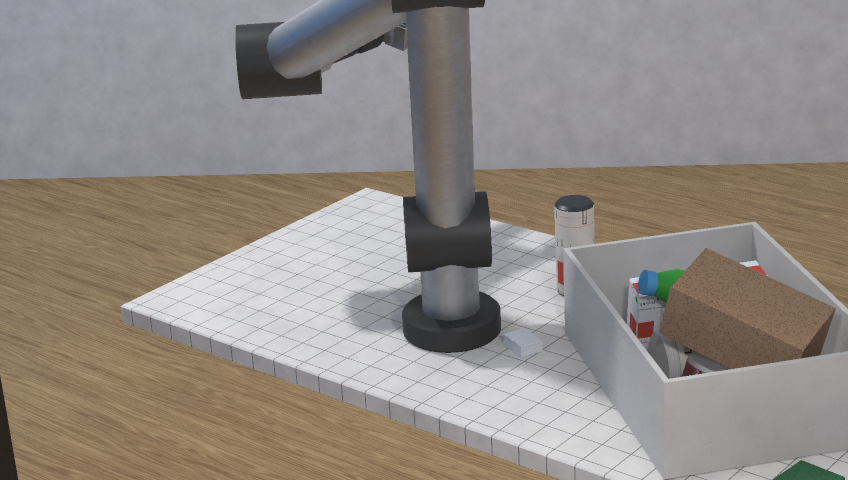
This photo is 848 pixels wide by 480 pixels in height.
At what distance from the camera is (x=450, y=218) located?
6.963ft

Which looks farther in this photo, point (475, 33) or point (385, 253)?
point (475, 33)

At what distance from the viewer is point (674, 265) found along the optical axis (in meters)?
2.20

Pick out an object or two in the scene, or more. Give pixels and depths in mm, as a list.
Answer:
- block (522, 342): 2158 mm

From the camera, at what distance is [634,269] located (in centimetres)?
218.7

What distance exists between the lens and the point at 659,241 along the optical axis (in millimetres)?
2179

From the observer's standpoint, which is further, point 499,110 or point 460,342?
point 499,110

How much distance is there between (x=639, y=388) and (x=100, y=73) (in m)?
3.32

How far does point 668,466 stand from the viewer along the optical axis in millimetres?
1860

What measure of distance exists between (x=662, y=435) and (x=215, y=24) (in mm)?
3230

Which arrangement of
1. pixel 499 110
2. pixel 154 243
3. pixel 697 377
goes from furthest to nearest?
1. pixel 499 110
2. pixel 154 243
3. pixel 697 377

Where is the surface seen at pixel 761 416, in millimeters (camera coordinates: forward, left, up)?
(1862, -370, -194)

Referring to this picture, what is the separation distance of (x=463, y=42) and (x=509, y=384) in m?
0.42

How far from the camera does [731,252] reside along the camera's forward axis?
220.8 cm

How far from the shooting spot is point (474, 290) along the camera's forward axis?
218.8 centimetres

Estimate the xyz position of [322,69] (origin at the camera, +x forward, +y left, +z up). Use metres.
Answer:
(2.284, 0.137, 0.230)

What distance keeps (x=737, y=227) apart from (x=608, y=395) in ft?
1.03

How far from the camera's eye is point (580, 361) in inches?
84.15
